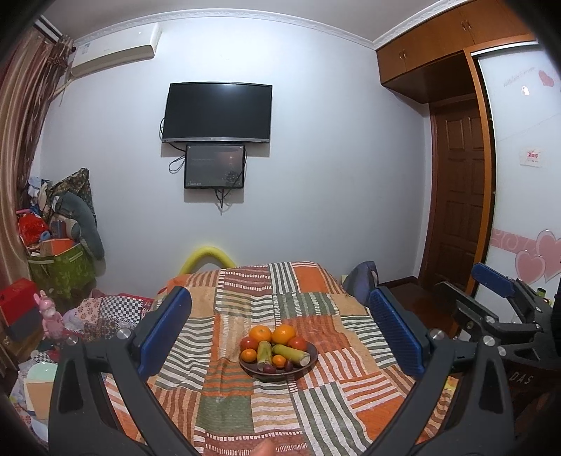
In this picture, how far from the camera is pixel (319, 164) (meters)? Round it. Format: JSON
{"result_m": 1.6}

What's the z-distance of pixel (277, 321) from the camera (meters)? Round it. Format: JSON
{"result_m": 0.6}

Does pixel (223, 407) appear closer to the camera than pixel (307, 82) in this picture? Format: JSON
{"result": true}

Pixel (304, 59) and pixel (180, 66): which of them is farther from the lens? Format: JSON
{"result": "pixel (304, 59)"}

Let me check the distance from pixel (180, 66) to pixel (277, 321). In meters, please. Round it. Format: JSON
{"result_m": 1.7}

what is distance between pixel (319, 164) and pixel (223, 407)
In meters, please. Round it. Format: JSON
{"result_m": 1.5}

